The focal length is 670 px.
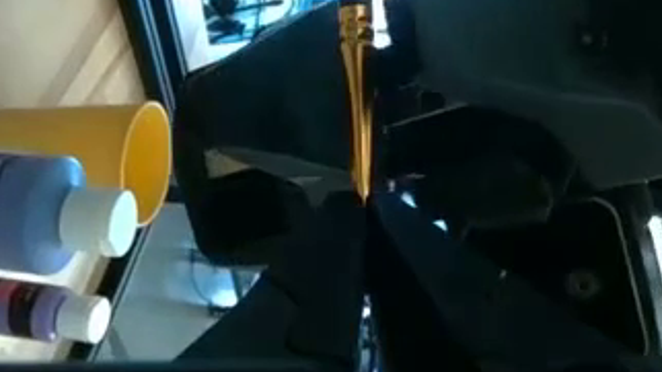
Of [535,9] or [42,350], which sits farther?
[42,350]

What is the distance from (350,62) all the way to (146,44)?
576 mm

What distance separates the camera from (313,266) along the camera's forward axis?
0.258 feet

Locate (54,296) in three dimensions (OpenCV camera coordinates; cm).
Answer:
(-16.6, 6.6, 40.7)

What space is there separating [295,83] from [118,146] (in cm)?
29.5

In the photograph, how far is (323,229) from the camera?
0.09 metres

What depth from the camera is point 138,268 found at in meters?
0.68

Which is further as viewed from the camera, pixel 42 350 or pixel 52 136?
pixel 42 350

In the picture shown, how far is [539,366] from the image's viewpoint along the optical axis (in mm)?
59

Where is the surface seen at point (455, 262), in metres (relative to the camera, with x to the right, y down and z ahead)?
(0.015, 0.009, 0.080)

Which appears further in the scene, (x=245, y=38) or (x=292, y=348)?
(x=245, y=38)

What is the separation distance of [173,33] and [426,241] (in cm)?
64.3

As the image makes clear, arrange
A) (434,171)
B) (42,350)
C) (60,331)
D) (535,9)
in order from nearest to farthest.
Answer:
(535,9) → (434,171) → (60,331) → (42,350)

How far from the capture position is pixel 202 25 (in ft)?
2.75

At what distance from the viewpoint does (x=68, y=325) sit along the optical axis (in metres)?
0.40

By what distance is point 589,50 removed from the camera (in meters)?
0.12

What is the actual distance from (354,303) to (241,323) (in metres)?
0.01

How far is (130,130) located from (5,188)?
0.15m

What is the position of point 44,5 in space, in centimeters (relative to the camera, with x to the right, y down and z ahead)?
(-21.2, -13.3, 47.6)

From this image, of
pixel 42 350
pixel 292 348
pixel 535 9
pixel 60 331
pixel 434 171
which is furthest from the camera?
pixel 42 350

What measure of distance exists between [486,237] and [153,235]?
0.59 metres

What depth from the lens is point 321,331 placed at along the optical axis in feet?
0.21

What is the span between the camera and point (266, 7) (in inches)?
104.68
